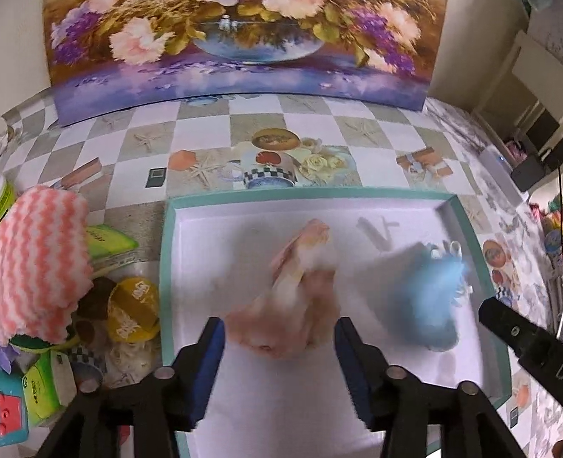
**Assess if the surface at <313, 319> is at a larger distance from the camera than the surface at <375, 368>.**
Yes.

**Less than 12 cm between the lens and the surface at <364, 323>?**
No.

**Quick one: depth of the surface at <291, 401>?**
15.5 cm.

